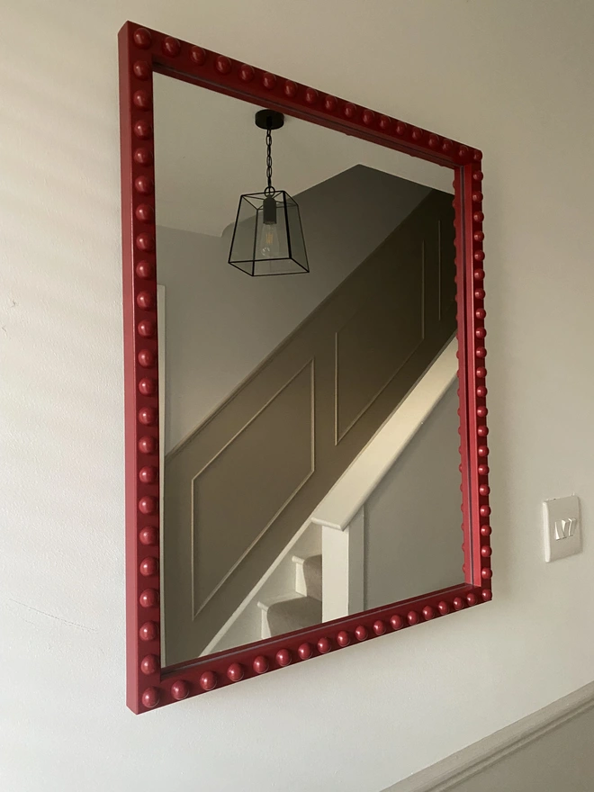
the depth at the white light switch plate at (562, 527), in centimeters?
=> 117.8
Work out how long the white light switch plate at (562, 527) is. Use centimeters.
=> 8.5
